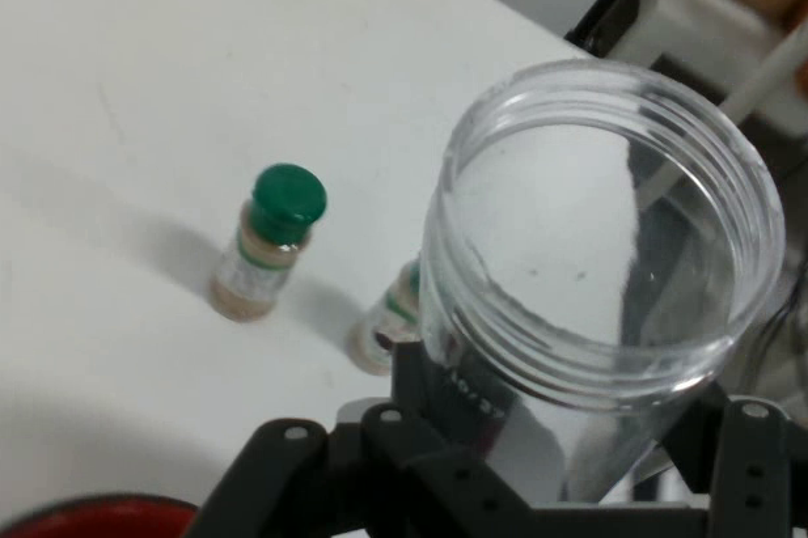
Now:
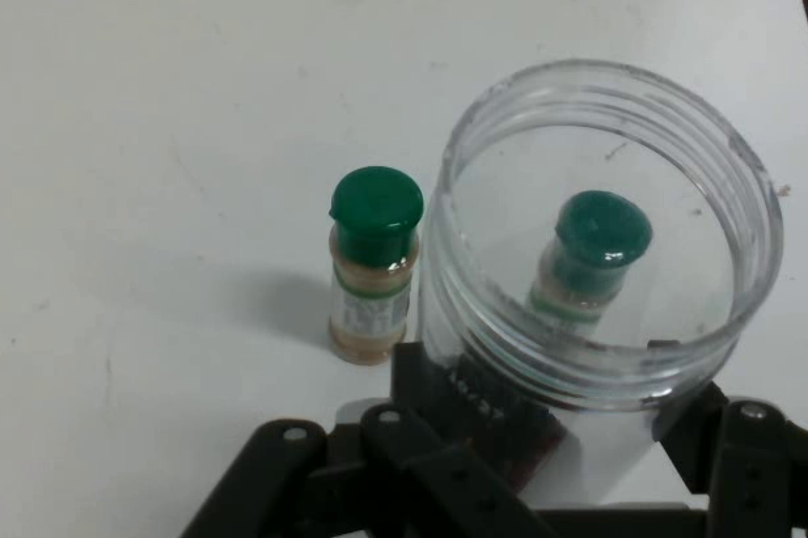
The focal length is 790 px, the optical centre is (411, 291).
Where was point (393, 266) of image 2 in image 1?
[284, 247]
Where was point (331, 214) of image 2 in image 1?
[253, 193]
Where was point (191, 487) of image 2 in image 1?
[66, 384]
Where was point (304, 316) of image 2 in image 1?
[192, 267]
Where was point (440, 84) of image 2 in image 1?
[348, 104]
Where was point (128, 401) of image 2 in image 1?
[23, 299]
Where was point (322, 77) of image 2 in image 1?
[249, 67]
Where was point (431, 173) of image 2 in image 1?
[324, 177]
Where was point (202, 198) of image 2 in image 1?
[121, 140]
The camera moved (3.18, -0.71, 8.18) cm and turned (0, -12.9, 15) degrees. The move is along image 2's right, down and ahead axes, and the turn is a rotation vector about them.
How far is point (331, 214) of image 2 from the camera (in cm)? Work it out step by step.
Same point in image 1: (253, 193)
Lens distortion: small
Corrected for the turn = (253, 193) rotated by (0, 12.9, -15) degrees = (412, 216)
Shift in x = 412 - 331 = 81 px
Pixels from centre = 412 - 411 = 1 px
Depth = (focal length * move right - pixels from centre * move ahead) / shift = (790 * 3.18 - 1 * 8.18) / 81 = (2512.2 - 8.18) / 81 = 2504.02 / 81 = 30.9 cm
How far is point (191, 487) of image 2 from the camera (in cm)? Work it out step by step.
Same point in image 1: (66, 384)
Lens distortion: small
Corrected for the turn = (66, 384) rotated by (0, 12.9, -15) degrees = (293, 436)
Shift in x = 293 - 191 = 102 px
Pixels from centre = 293 - 411 = -118 px
Depth = (focal length * move right - pixels from centre * move ahead) / shift = (790 * 3.18 - (-118) * 8.18) / 102 = (2512.2 - (-965.24)) / 102 = 3477.44 / 102 = 34.1 cm
